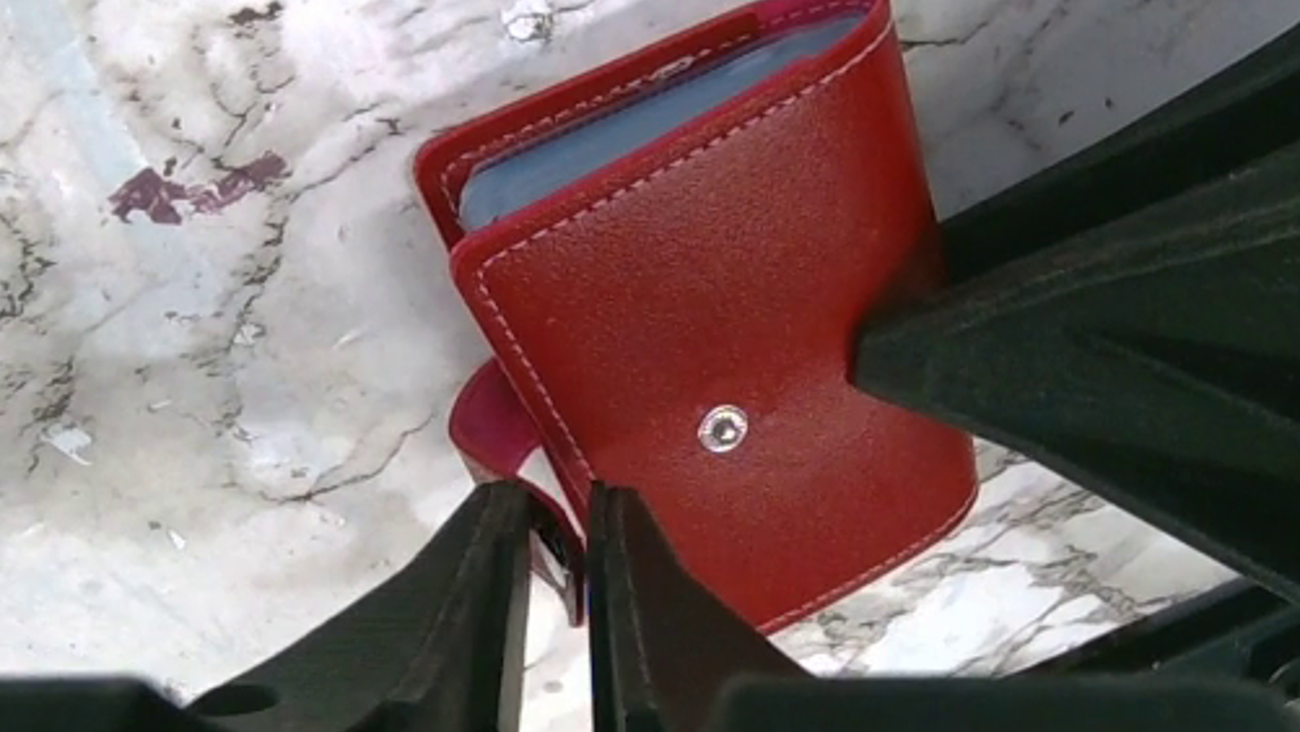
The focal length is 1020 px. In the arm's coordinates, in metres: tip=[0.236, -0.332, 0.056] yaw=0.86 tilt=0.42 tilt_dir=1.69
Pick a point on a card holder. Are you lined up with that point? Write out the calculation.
Card holder: pixel (668, 307)
Where the gripper would land: (531, 438)
Offset right in the picture ≈ 0.020 m
Offset up in the picture ≈ 0.024 m
Picture right, in the arm's axes = (cos(yaw), sin(yaw)) = (cos(0.86), sin(0.86)) = (0.652, 0.758)
Picture up, in the arm's axes = (-sin(yaw), cos(yaw)) = (-0.758, 0.652)
Move = offset right × picture right + offset up × picture up = 0.020 × (0.652, 0.758) + 0.024 × (-0.758, 0.652) = (-0.005, 0.031) m
Goal = tip + move = (0.236, -0.332) + (-0.005, 0.031) = (0.231, -0.301) m
Length of the move = √((-0.005)² + 0.031²) = 0.031 m
Lined up (within 0.02 m)? 0.031 ≥ 0.02, so no
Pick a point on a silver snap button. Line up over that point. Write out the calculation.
Silver snap button: pixel (727, 424)
Where the gripper would land: (531, 438)
Offset right in the picture ≈ 0.032 m
Offset up in the picture ≈ 0.000 m
Picture right, in the arm's axes = (cos(yaw), sin(yaw)) = (cos(0.86), sin(0.86)) = (0.652, 0.758)
Picture up, in the arm's axes = (-sin(yaw), cos(yaw)) = (-0.758, 0.652)
Move = offset right × picture right + offset up × picture up = 0.032 × (0.652, 0.758) + 0.000 × (-0.758, 0.652) = (0.021, 0.024) m
Goal = tip + move = (0.236, -0.332) + (0.021, 0.024) = (0.257, -0.308) m
Length of the move = √(0.021² + 0.024²) = 0.032 m
Already lined up (within 0.02 m)? 0.032 ≥ 0.02, so no
